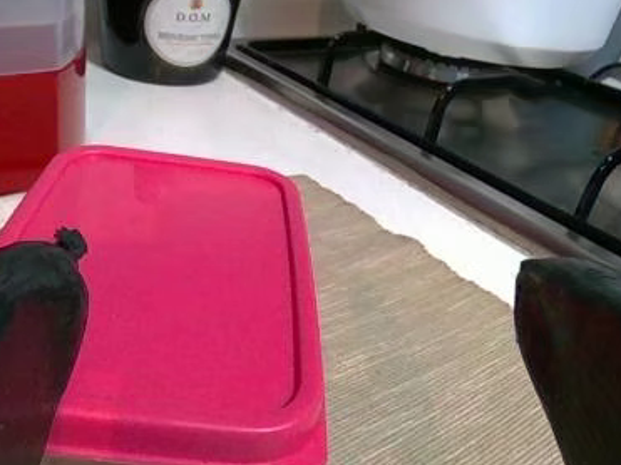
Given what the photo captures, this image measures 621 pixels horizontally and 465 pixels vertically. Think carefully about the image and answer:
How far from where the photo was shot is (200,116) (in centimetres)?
40.1

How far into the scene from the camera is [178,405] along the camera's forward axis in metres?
0.107

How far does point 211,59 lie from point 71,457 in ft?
1.212

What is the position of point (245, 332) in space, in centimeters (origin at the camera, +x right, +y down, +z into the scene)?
(-1.2, 1.8, 12.6)

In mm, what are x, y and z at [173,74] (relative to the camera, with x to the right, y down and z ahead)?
(-89, -102, 430)

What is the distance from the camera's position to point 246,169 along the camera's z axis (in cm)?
18.5

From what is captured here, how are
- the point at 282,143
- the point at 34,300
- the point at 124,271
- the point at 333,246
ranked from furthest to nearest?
the point at 282,143
the point at 333,246
the point at 124,271
the point at 34,300

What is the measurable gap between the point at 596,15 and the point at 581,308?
0.404 m

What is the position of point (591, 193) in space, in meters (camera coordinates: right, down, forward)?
(0.125, -0.018, 0.317)

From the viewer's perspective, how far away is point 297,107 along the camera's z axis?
0.438 m

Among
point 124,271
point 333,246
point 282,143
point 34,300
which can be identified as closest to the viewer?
point 34,300

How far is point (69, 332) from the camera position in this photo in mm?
91

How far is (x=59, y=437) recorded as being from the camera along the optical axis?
10.0cm

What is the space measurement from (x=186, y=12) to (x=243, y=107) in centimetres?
6.8

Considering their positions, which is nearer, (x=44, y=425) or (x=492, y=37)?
(x=44, y=425)

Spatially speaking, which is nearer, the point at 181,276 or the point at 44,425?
the point at 44,425

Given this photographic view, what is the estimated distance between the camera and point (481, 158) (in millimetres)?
381

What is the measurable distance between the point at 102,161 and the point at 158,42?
0.259 metres

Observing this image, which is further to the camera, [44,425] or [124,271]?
[124,271]

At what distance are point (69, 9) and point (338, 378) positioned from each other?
183 mm

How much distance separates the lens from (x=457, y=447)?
0.660 ft

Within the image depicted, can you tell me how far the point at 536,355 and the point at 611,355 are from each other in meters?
0.020

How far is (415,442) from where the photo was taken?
20.0 cm
